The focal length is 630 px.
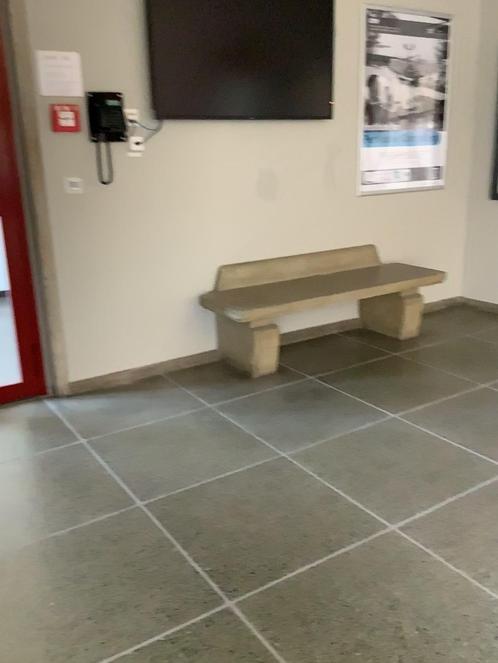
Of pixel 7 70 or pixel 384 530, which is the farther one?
pixel 7 70

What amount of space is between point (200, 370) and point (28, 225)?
1.28m

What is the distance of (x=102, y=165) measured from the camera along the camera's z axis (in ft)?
11.3

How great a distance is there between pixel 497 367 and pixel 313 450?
1505 millimetres

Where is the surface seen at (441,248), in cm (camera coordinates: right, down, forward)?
(150, -65, 493)

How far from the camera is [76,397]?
140 inches

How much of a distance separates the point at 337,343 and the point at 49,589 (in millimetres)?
2643

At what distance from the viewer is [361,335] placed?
14.5 feet

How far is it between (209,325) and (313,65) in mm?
1771

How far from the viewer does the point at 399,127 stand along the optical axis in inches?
177

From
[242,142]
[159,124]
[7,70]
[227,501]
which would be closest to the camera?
[227,501]

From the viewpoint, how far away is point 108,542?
2233mm

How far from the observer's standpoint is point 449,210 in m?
4.88

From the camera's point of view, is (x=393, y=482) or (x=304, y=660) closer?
(x=304, y=660)

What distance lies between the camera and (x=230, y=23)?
3588 millimetres

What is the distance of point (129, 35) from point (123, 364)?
1825 mm

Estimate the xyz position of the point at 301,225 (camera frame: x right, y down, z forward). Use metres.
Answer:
(0.36, -0.72, 4.26)

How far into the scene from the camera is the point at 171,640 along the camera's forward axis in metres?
1.79

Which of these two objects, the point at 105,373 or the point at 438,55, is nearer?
the point at 105,373

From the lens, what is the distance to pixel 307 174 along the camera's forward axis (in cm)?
419

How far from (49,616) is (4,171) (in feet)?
7.08

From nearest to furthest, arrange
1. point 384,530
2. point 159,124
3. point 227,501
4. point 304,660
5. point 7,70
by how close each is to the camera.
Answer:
point 304,660
point 384,530
point 227,501
point 7,70
point 159,124

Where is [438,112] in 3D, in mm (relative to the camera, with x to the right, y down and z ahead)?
(1398, -1620, 4641)
